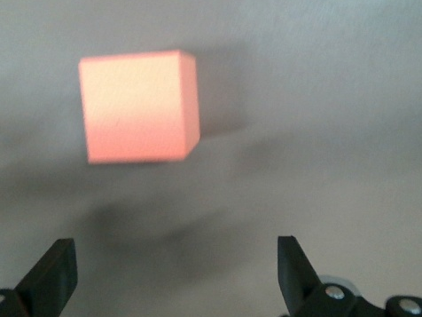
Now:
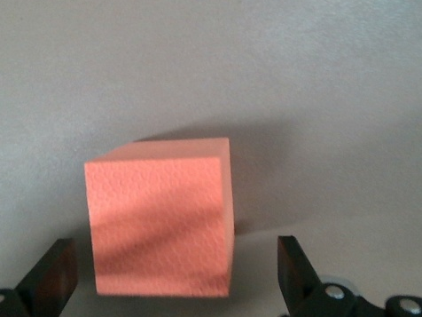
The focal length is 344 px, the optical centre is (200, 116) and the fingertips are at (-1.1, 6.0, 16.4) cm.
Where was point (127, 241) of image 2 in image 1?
[110, 120]
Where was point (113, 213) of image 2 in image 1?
[100, 99]
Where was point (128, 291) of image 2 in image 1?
[112, 157]
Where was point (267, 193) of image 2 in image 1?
[227, 103]
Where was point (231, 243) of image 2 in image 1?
[195, 137]
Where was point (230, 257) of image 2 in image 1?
[193, 145]
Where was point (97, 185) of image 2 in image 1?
[88, 77]
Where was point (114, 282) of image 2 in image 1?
[101, 152]
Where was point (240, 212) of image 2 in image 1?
[205, 120]
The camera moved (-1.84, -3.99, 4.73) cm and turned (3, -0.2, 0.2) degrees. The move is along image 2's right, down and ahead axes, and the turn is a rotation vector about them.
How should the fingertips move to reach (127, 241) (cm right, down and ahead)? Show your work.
In image 1: (110, 120)
Lens distortion: small
Without the rotation = (110, 120) rotated by (-3, 0.2, -0.2) degrees = (111, 138)
Shift in y = 138 - 241 = -103 px
Pixels from centre = 138 - 116 = 22 px
Depth = (focal length * move down - pixels from centre * move ahead) / shift = (344 * (-3.99) - 22 * 4.73) / (-103) = (-1372.56 - 104.06) / (-103) = -1476.62 / (-103) = 14.3 cm
Right of the camera = (x - centre x) * depth / focal length = (127 - 200) * 14.3 / 344 = -3.0 cm
Down from the camera = (y - centre y) * depth / focal length = (241 - 116) * 14.3 / 344 = 5.2 cm
Offset = (right, down, depth) - fingertips = (-3.0, 5.2, 14.3) - (-1.1, 6.0, 16.4) = (-1.9, -0.8, -2.1) cm
Between the fingers? maybe
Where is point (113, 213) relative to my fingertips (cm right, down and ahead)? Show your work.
In image 1: (100, 99)
Lens distortion: small
Without the rotation = (100, 99) rotated by (-3, 0.2, -0.2) degrees = (101, 117)
Shift in y = 117 - 213 = -96 px
Pixels from centre = 117 - 116 = 1 px
Depth = (focal length * move down - pixels from centre * move ahead) / shift = (344 * (-3.99) - 1 * 4.73) / (-96) = (-1372.56 - 4.73) / (-96) = -1377.29 / (-96) = 14.3 cm
Right of the camera = (x - centre x) * depth / focal length = (113 - 200) * 14.3 / 344 = -3.6 cm
Down from the camera = (y - centre y) * depth / focal length = (213 - 116) * 14.3 / 344 = 4.0 cm
Offset = (right, down, depth) - fingertips = (-3.6, 4.0, 14.3) - (-1.1, 6.0, 16.4) = (-2.5, -2.0, -2.1) cm
Between the fingers? no
